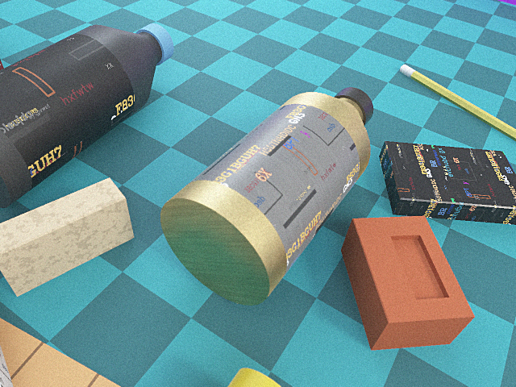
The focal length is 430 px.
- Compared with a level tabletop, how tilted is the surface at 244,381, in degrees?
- 37 degrees.
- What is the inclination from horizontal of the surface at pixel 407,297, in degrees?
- 0 degrees.
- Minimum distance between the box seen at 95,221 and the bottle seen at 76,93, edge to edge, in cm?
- 3 centimetres.
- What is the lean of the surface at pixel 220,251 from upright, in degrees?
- 0 degrees.
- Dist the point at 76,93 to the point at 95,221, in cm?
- 9 centimetres.
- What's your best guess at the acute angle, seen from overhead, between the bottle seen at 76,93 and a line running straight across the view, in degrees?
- 62 degrees.
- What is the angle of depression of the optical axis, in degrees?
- 46 degrees.
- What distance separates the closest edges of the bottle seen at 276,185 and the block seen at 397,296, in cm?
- 1 centimetre.
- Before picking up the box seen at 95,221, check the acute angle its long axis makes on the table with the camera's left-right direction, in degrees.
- 39 degrees.
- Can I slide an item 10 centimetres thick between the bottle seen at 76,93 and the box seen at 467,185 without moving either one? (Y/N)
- Y.
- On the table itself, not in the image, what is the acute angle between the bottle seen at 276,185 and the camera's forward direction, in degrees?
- 30 degrees.
